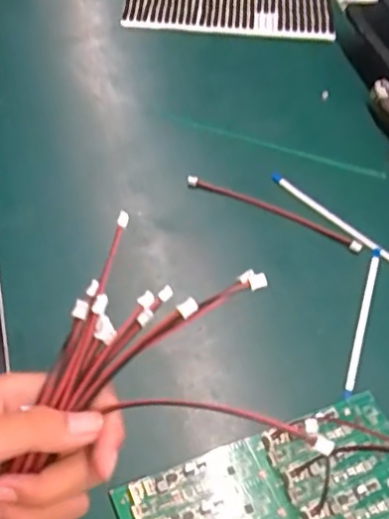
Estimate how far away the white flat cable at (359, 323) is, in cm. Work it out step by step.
Endpoints: (376, 252), (347, 396)
Actual size ≈ 9.7 cm
Size in the image = √((376 - 347)² + (396 - 252)²) = 147 px
Focal length ≈ 600 px
Distance = focal length · actual size / size in the image = 600 · 9.7 / 147 = 39.6 cm
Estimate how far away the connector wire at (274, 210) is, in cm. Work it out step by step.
Endpoints: (187, 178), (361, 247)
Actual size ≈ 13.8 cm
Size in the image = √((361 - 187)² + (247 - 178)²) = 187 px
Distance = focal length · actual size / size in the image = 600 · 13.8 / 187 = 44.3 cm
